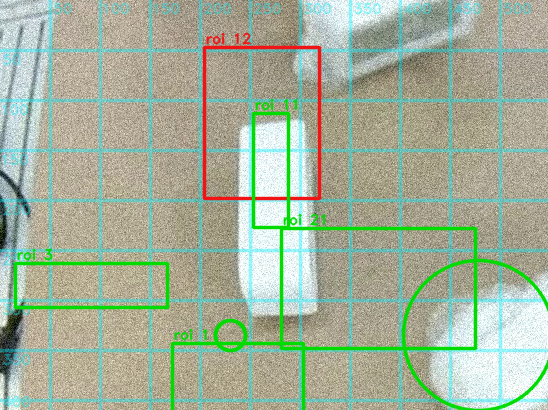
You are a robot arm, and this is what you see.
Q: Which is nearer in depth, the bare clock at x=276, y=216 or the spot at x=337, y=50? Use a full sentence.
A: In the depth comparison of the bare clock at x=276, y=216 and the spot at x=337, y=50, the closer one is the bare clock at x=276, y=216.
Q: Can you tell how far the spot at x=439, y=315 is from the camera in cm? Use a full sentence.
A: The camera depth at the spot at x=439, y=315 is 50 centimeters.
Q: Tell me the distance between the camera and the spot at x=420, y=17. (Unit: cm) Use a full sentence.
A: Looking through the camera, the spot at x=420, y=17 is about 62 centimeters away.
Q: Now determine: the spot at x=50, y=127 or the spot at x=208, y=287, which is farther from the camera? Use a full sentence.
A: Of the two, the spot at x=50, y=127 and the spot at x=208, y=287, the farther is the spot at x=50, y=127.
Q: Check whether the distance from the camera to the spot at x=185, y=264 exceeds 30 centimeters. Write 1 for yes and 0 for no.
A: 1
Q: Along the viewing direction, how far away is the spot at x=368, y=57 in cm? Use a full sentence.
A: The range from the camera to the spot at x=368, y=57 is 64 centimeters.
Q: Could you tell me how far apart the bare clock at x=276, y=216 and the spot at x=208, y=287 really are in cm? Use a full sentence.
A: A straight line from the bare clock at x=276, y=216 to the spot at x=208, y=287 would be 10 centimeters long.
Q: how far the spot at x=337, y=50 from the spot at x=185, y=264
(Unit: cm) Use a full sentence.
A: The estimated distance from the spot at x=185, y=264 to the spot at x=337, y=50 is 21 centimeters.
